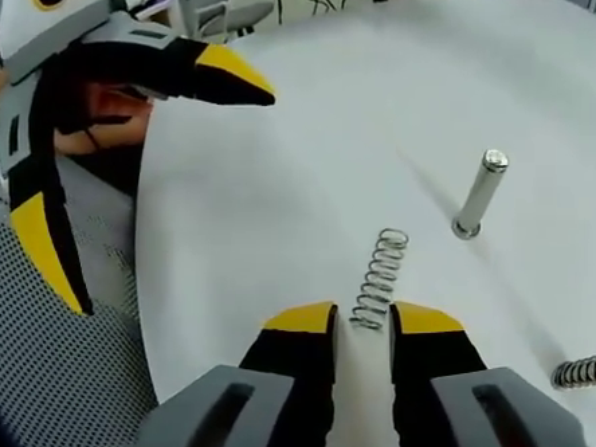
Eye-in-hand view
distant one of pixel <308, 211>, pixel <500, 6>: Pixel <500, 6>.
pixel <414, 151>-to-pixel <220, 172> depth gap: 30 mm.
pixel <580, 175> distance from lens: 132 mm.
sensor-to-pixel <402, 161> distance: 179 mm.
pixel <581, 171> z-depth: 133 mm.
